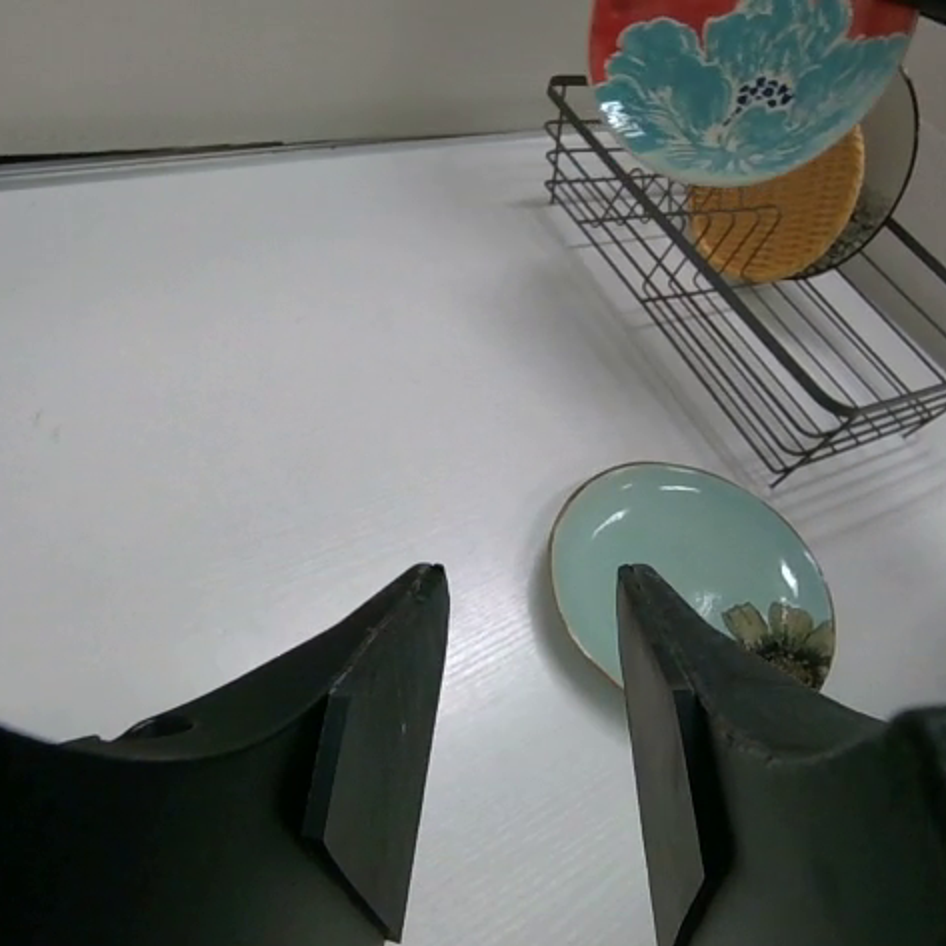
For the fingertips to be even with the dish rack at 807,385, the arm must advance 30 centimetres.
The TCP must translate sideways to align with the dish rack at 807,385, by 17 centimetres right.
